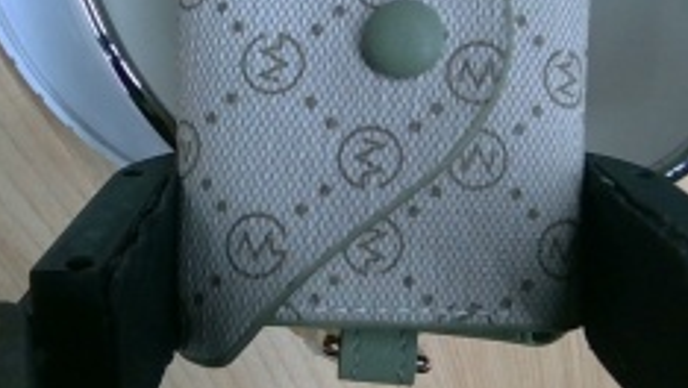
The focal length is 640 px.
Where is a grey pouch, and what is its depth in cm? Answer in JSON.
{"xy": [386, 69], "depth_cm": 8.2}
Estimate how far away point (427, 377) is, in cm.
23.6
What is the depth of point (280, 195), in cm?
8.3
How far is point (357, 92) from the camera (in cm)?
8.3
